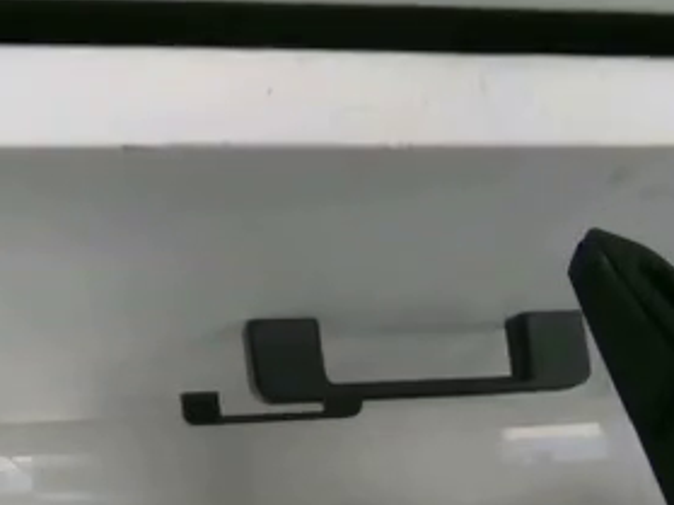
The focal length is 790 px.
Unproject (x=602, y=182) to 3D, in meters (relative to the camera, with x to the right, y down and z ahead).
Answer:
(0.049, -0.013, 0.160)

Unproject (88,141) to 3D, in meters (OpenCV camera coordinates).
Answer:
(-0.039, -0.018, 0.123)

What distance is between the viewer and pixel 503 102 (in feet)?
0.480

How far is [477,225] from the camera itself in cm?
17.4

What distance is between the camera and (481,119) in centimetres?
14.3

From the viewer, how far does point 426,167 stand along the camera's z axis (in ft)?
0.479

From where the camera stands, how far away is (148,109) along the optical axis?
0.126 metres

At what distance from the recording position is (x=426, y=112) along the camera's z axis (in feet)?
0.459

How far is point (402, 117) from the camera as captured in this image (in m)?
0.138

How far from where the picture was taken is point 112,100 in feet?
0.414

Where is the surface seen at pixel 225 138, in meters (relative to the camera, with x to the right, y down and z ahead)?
(-0.018, -0.018, 0.128)

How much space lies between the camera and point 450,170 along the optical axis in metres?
0.147
